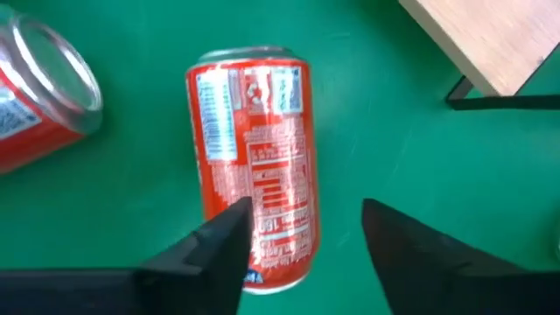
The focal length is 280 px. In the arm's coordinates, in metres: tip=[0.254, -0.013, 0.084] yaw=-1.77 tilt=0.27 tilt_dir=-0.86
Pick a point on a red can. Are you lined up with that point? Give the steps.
Red can: at (254, 166)
Where the gripper would land: (299, 198)
Error right in the picture ≈ -0.020 m
Error up in the picture ≈ 0.015 m
Picture right, in the arm's axes = (cos(yaw), sin(yaw)) = (cos(-1.77), sin(-1.77)) = (-0.198, -0.980)
Picture up, in the arm's axes = (-sin(yaw), cos(yaw)) = (0.980, -0.198)
Move = error right · picture right + error up · picture up = -0.020 · (-0.198, -0.980) + 0.015 · (0.980, -0.198) = (0.019, 0.017) m
Target = tip + move = (0.254, -0.013) + (0.019, 0.017) = (0.273, 0.004) m
Length of the move = √(0.019² + 0.017²) = 0.025 m
Lined up (within 0.02 m)? 0.025 ≥ 0.02, so no
